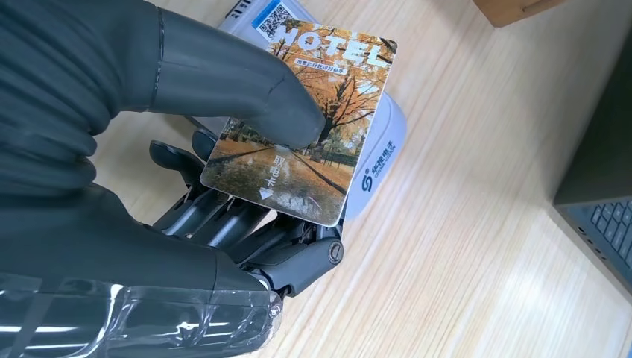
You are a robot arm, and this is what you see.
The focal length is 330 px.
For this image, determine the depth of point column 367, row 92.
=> about 0.140 meters
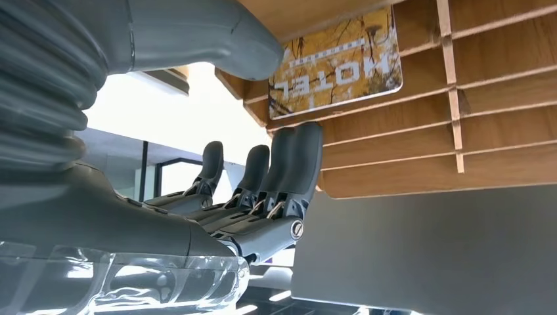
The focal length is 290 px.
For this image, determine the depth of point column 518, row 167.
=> about 0.176 meters
